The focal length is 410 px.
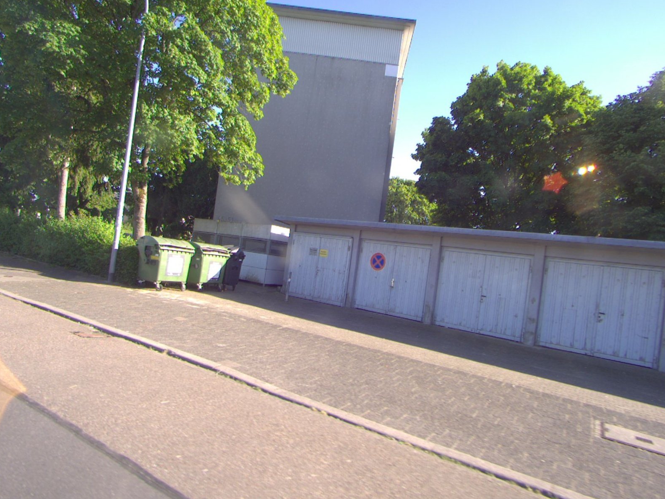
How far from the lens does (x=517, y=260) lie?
36.7 ft

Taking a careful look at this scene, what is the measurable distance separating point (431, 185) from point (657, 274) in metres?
14.2

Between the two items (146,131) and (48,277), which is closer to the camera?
(48,277)

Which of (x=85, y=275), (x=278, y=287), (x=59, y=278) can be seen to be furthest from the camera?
(x=278, y=287)

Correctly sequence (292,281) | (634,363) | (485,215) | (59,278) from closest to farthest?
1. (634,363)
2. (59,278)
3. (292,281)
4. (485,215)

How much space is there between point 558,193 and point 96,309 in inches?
823

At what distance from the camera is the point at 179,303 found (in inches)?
398

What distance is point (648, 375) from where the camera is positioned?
28.4 ft

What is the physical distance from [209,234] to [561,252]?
1372 cm

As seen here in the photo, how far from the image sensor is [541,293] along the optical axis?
10.7 m

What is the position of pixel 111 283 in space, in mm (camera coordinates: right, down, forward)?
(-6262, 930, 11811)

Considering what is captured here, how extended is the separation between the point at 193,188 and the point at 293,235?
2737 centimetres

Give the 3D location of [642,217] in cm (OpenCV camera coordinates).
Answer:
(1339, -134, 1766)

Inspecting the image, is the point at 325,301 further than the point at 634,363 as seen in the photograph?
Yes

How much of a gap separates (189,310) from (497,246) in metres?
8.20

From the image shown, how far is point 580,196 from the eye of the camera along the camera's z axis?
1950cm

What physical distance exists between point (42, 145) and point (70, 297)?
1067 cm

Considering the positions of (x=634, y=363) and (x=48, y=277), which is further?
(x=48, y=277)

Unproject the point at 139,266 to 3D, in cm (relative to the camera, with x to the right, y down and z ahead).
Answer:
(-544, 46, 1176)

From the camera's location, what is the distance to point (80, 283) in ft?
37.0

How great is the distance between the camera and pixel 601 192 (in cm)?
1881

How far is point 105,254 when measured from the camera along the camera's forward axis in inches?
487

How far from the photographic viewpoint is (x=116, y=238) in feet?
38.8
